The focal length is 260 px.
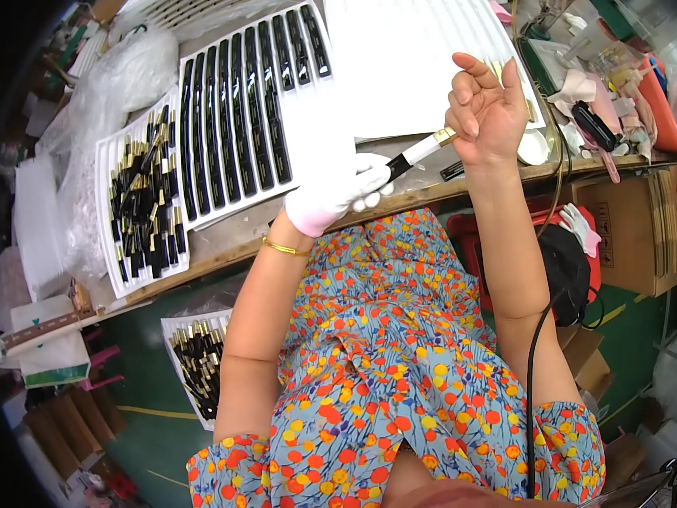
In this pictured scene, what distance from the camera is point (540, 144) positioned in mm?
316

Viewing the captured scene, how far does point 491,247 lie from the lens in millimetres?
258

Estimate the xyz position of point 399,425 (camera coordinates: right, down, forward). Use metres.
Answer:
(0.045, 0.136, 0.172)

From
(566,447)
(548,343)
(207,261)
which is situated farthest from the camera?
(207,261)

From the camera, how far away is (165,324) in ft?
2.25

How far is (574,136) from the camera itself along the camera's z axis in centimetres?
27.9

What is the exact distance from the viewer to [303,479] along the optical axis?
0.14 m

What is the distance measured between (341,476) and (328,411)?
0.06 m

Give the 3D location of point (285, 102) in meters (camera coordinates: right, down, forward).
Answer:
(-0.093, -0.244, 0.367)

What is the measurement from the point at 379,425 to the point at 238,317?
0.21m

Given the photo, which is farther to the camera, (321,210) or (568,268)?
(568,268)

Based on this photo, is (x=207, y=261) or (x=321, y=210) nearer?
(x=321, y=210)

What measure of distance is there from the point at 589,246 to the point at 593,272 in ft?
0.24

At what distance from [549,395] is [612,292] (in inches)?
53.01

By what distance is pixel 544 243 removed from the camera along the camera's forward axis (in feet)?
1.53

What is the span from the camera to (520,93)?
154mm

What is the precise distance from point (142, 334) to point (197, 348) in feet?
4.78

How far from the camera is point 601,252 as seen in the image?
1.558 ft

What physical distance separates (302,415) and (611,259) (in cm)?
85.5

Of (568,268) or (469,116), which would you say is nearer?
(469,116)

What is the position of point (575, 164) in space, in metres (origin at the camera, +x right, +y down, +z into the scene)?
(0.393, -0.163, 0.287)

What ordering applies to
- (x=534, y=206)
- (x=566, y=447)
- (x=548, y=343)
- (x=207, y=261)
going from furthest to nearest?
1. (x=534, y=206)
2. (x=207, y=261)
3. (x=548, y=343)
4. (x=566, y=447)

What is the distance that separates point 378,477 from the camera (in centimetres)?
13.6
